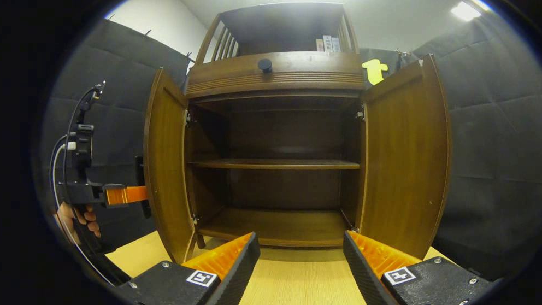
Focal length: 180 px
Compare the depth of pixel (340, 75) and pixel (341, 36). Which is farther? Answer in a sentence.
Pixel (341, 36) is the farther one.
So how far away from us is the brown wooden shoe cabinet @ (277, 78) in this picture? Tell me briefly.
Approximately 45.4 centimetres.
I want to know how far pixel (441, 177) is from the camera. Answer in a sentence.
The depth is 14.8 centimetres.
Estimate the camera's range to pixel (373, 43). Answer in a sentence.
I'd say 103.3 centimetres.
Estimate the depth separation of pixel (230, 132) relative to pixel (172, 206). Tell me briefly.
Roughly 44.1 centimetres.
the depth at pixel (389, 103)? Tell me briefly.
About 28.9 centimetres.
Kindly provide the distance between the brown wooden shoe cabinet @ (277, 78) and pixel (230, 132). Answer in a sentence.
It's about 45.7 centimetres.
